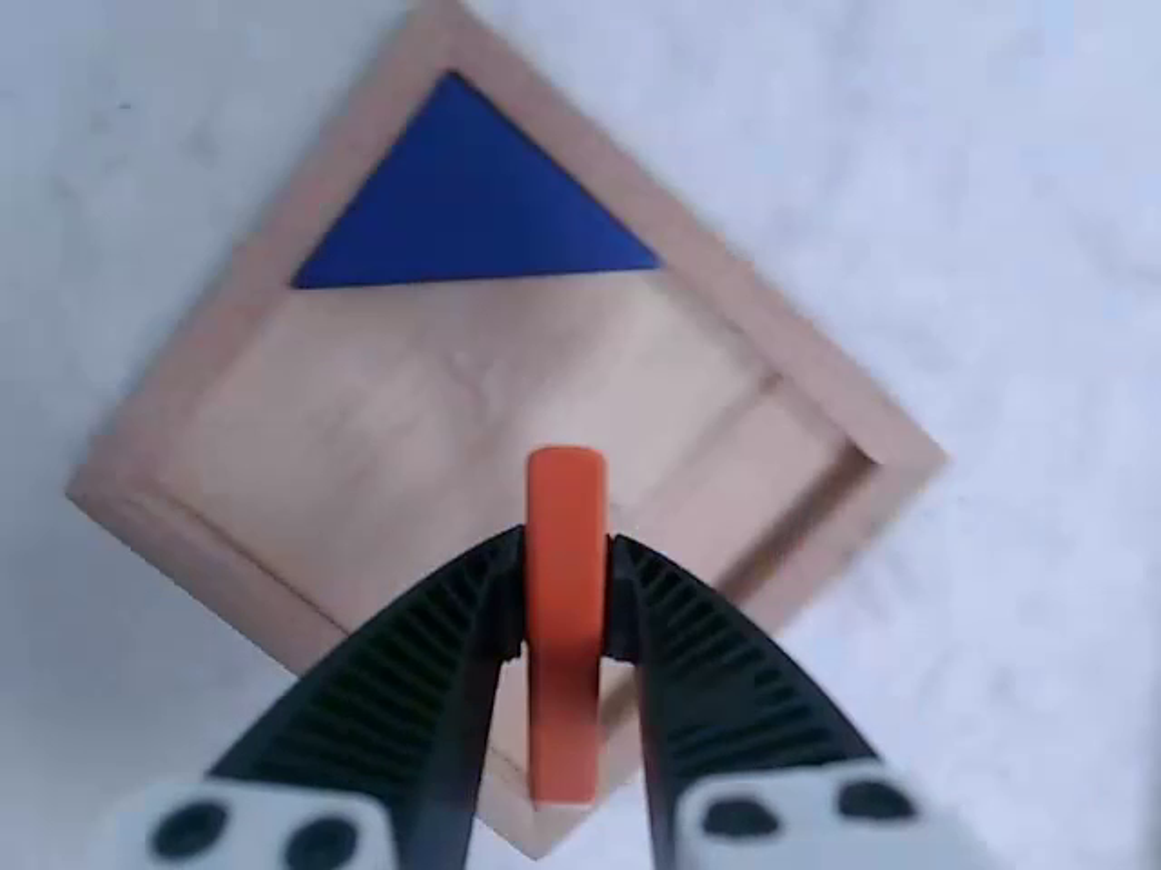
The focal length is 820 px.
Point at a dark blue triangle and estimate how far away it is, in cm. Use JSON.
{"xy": [474, 194], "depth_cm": 14.8}
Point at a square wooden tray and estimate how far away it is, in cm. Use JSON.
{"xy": [216, 345], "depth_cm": 15.5}
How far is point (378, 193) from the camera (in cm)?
14.8
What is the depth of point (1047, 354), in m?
0.16
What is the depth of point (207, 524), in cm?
16.3
